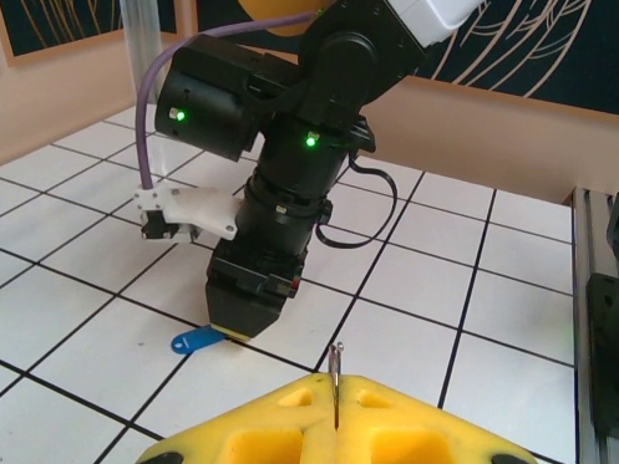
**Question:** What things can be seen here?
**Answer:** A black robot arm, a purple cable, a small blue object, a yellow gripper part, white tiles and dark wall panels with pale curved lines.

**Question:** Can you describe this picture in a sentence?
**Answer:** A black robot arm with small green lights reaches down to a flat blue object on a white tiled surface, with a yellow gripper part in the foreground.

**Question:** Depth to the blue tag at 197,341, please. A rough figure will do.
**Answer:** The camera is 41 centimetres from the blue tag at 197,341.

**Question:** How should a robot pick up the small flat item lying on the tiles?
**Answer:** Pinch it gently by its edges.

